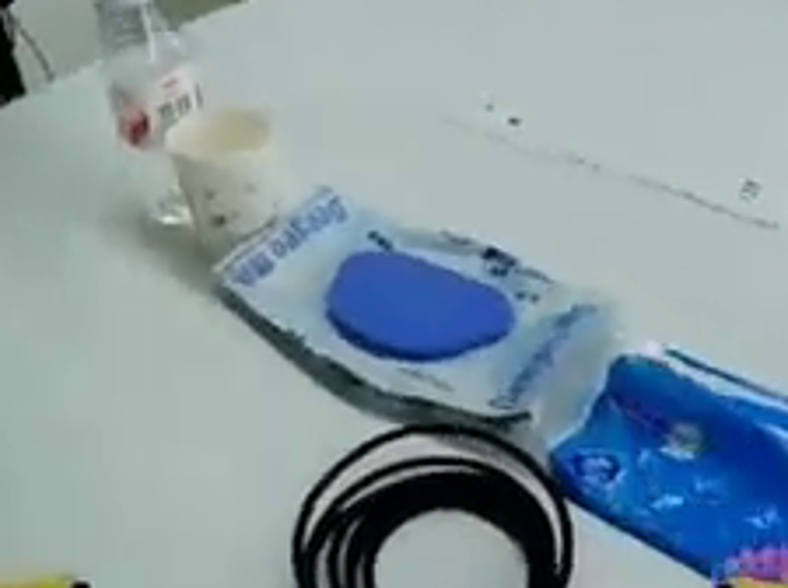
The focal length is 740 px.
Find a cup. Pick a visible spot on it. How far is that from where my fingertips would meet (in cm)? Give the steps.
Where the fingertips would meet: at (448, 560), depth: about 12.8 cm
Cup: at (218, 145), depth: about 44.8 cm
Forward = object depth - fingertip depth = 44.8 - 12.8 = 32.0 cm
Right of the fingertips: about -11.6 cm
Down from the fingertips: about -12.7 cm
Total distance = sqrt(forward^2 + right^2 + down^2) = sqrt(32.0^2 + (-11.6)^2 + (-12.7)^2) = 36.3 cm
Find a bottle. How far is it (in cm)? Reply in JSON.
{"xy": [148, 57], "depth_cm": 43.0}
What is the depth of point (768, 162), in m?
0.515
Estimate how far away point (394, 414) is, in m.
0.351
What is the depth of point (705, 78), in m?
0.649
